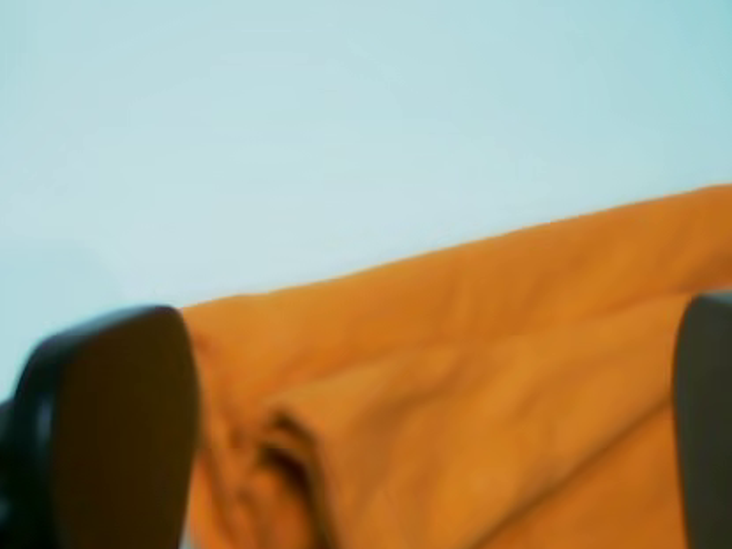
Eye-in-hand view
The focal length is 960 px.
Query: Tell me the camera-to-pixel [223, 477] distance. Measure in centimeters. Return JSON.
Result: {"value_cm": 24.5}
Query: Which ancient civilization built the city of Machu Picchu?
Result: The Inca
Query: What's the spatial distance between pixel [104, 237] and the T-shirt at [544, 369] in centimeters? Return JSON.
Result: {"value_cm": 14.2}
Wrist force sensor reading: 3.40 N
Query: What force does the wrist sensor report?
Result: The wrist sensor reports a force of 3.40 N.
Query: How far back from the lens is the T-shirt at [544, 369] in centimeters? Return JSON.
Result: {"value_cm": 31.1}
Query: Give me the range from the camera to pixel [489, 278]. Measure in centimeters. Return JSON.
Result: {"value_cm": 31.6}
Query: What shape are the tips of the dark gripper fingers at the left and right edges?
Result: Rounded, like blunt domes
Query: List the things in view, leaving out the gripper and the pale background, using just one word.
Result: Cloth
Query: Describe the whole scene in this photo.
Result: A piece of orange cloth with folds and creases fills the lower part of the view, against a plain, pale bluish-white background. Two dark gripper fingers come in from the left and right edges. The picture is slightly blurry.
